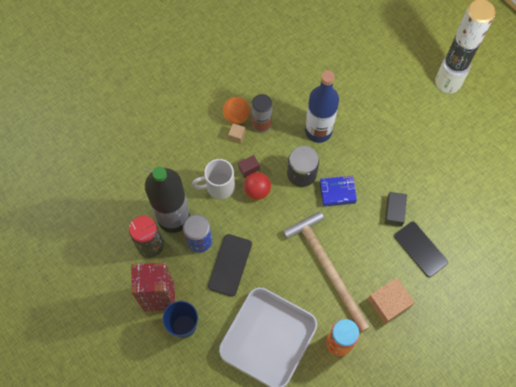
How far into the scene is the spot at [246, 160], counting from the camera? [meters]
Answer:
2.03m
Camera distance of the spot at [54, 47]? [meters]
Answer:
2.19m
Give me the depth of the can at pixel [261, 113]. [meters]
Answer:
1.98m
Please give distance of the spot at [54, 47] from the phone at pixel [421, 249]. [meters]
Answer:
1.17m
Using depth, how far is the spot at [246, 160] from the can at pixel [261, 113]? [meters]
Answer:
0.13m
